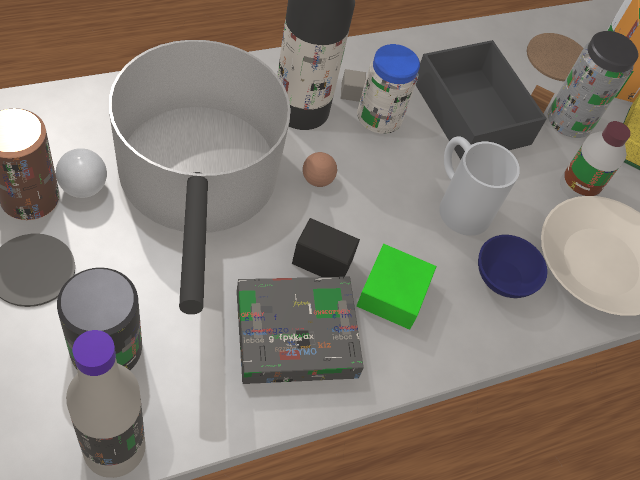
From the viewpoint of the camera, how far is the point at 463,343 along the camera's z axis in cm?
90.4

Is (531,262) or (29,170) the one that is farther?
(531,262)

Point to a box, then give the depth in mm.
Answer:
(396,286), 890 mm

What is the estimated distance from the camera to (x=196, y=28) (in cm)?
215.8

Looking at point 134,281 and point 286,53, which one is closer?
point 134,281

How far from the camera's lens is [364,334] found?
0.892 m

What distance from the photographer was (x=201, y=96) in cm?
101.3

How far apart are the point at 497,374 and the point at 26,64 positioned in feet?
5.145

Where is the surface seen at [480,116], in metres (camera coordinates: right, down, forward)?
(0.221, -0.170, 1.096)

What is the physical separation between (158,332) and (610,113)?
28.04 inches

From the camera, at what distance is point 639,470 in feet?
5.442

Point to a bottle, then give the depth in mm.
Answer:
[105, 407], 639 mm

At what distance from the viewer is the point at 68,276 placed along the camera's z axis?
0.872m

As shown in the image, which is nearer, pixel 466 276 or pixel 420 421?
pixel 466 276

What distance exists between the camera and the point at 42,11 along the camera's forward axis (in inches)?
82.95

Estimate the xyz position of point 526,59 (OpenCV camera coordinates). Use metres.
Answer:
(0.305, -0.266, 1.176)

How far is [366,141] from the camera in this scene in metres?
1.045

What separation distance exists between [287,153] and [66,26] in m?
1.323

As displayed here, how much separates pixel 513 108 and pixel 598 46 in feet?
0.470
